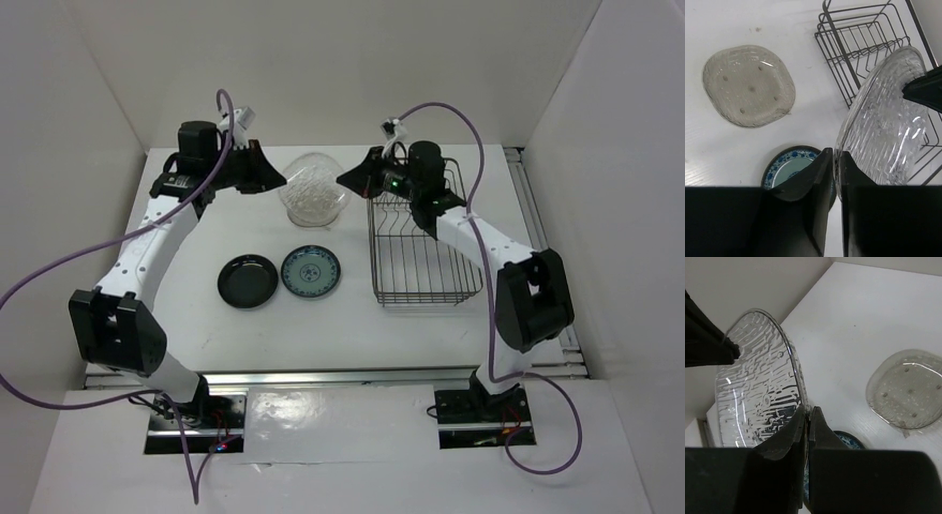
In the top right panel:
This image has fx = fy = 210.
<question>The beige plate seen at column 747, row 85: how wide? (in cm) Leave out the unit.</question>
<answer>15.2</answer>
